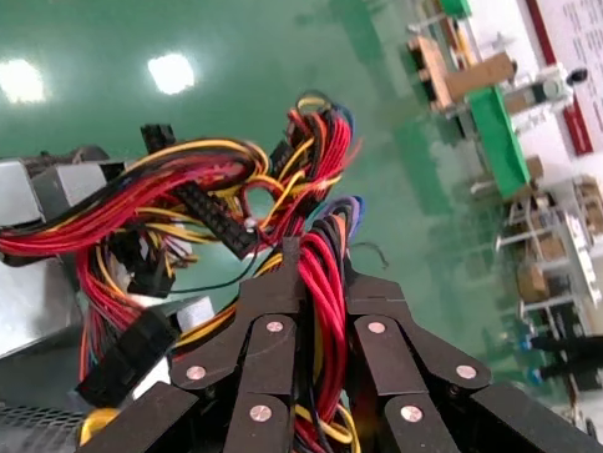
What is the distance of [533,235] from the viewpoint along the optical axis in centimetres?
644.2

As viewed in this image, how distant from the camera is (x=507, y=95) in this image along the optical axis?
6257mm

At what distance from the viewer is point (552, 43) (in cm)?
658.6

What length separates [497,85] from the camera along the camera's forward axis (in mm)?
5975

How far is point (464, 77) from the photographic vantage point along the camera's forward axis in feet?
19.77

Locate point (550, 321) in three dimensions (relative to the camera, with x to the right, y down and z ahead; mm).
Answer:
(2981, 1145, 6591)

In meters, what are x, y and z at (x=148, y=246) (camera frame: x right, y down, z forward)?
(-0.078, 0.010, 0.275)

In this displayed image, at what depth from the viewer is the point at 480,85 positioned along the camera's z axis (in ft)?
19.70

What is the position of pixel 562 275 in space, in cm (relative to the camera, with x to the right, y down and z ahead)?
(310.9, 58.7, 658.1)

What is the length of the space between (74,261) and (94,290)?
2.8 centimetres

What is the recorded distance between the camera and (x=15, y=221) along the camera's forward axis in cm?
25.6

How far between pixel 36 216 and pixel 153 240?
0.06 m

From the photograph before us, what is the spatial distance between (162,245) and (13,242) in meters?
0.07

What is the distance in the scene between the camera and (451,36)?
6.27 meters

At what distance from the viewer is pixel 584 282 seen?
6136mm

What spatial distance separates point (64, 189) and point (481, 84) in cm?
626.9
